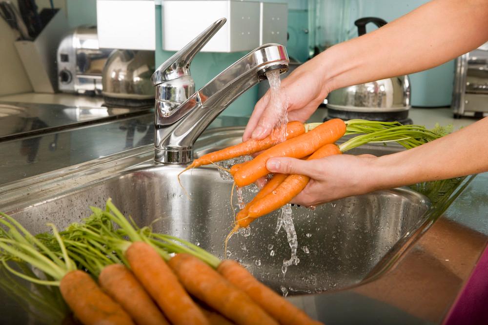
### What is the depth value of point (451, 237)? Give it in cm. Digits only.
86.6

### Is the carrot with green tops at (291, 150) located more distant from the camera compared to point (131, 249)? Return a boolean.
true

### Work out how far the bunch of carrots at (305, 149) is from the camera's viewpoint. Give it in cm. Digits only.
101.6

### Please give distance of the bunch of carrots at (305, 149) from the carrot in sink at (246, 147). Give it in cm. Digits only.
7.7

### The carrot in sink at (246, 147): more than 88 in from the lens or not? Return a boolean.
false

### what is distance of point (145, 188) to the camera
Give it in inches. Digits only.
41.4

